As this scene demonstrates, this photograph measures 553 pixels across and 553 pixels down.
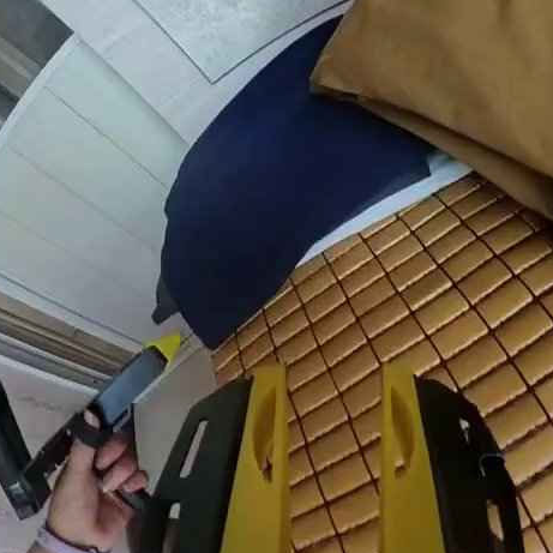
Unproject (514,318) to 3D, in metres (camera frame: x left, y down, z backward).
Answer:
(-0.162, 0.021, -0.193)

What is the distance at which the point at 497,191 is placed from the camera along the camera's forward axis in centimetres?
26.5

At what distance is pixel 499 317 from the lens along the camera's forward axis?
0.20 m

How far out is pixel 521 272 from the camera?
0.21 metres

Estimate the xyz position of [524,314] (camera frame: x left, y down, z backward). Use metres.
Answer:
(-0.168, 0.018, -0.190)

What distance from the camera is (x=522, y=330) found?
0.18 m

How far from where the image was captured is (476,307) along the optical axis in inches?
8.43

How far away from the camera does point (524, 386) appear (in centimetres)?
16.5

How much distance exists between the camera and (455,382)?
0.20m

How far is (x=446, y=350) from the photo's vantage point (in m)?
0.21

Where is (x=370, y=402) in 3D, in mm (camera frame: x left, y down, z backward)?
(-68, 91, -227)

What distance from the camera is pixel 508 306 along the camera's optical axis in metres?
0.20
